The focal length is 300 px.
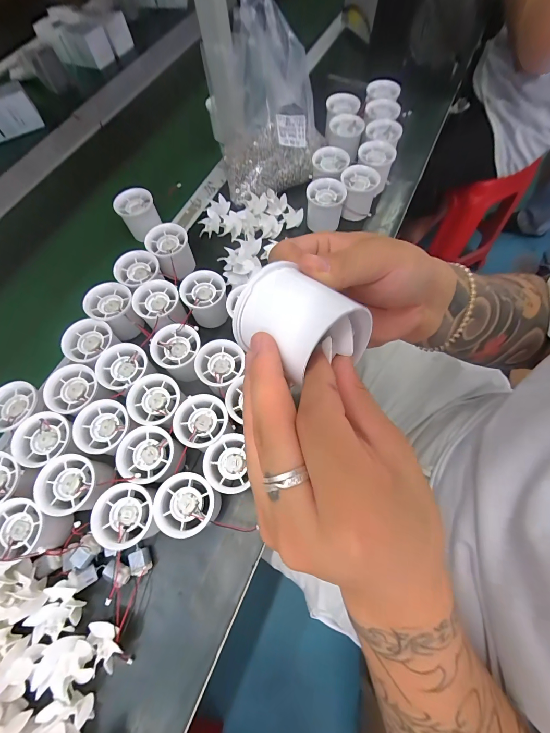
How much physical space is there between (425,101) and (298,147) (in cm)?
33.4

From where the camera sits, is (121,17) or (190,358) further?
(121,17)

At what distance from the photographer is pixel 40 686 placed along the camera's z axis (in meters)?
0.238

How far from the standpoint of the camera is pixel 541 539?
0.633ft

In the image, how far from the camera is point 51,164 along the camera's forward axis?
711mm

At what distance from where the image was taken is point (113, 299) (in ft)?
1.263

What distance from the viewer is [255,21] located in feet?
1.288

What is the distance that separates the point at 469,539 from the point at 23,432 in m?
0.442

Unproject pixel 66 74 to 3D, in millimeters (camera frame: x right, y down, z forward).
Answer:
(-461, -642, 704)

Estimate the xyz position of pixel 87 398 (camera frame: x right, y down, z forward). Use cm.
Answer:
(-20.8, 3.8, 33.4)

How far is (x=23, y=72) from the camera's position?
0.721 m

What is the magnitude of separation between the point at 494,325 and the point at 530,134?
0.937 metres

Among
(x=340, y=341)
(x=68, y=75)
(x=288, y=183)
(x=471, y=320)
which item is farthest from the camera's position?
(x=68, y=75)

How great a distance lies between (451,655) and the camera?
0.140 m

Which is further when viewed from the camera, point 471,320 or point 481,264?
point 481,264

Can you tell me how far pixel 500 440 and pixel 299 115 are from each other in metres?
0.523

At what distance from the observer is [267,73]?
439 millimetres

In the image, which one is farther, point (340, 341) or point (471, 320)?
point (471, 320)

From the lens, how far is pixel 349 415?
0.134 m

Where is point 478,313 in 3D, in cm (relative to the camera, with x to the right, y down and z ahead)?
(17.3, -4.3, 25.4)

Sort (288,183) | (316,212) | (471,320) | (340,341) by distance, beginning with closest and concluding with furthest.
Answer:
1. (340,341)
2. (471,320)
3. (316,212)
4. (288,183)

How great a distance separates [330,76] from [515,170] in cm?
65.0

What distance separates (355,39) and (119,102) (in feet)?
2.591
